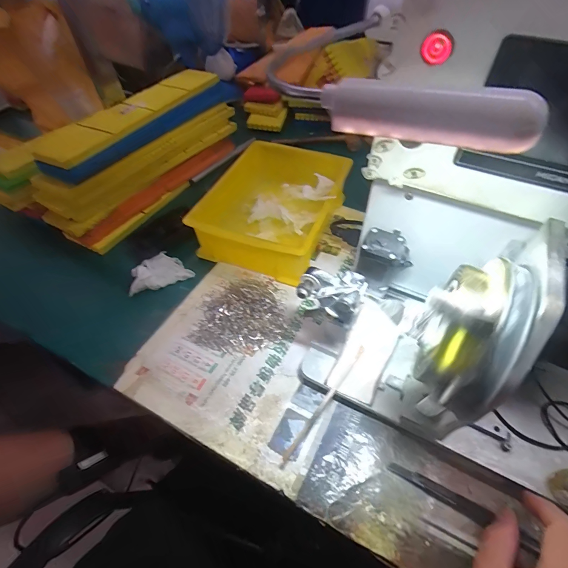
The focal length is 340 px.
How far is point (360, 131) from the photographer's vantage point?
0.503ft

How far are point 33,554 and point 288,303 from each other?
1.408 ft

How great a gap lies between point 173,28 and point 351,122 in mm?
749

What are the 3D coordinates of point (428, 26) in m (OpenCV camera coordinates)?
(0.097, -0.172, 0.227)

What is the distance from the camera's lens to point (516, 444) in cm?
32.6

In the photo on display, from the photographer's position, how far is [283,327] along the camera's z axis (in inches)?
17.09

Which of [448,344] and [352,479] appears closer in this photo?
[448,344]

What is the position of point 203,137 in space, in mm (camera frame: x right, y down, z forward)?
(-146, -265, 611)

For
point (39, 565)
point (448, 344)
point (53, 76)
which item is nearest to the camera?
point (448, 344)

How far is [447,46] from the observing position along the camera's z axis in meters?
0.23

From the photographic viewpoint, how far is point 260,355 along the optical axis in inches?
16.17

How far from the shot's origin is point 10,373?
1.11 metres

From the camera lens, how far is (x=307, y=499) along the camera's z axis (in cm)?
31.3

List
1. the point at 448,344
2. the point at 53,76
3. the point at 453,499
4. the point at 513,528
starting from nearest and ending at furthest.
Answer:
the point at 448,344, the point at 513,528, the point at 453,499, the point at 53,76

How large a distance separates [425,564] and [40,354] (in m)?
1.26

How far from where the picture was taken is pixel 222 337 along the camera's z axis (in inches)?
16.51

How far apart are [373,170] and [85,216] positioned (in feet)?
1.33

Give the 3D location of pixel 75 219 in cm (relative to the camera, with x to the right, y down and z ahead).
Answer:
(-30.0, -9.3, 48.6)

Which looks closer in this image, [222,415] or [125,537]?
[222,415]

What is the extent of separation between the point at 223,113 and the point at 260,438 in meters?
0.56

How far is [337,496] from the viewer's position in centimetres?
31.4

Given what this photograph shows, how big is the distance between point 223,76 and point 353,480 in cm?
91.8
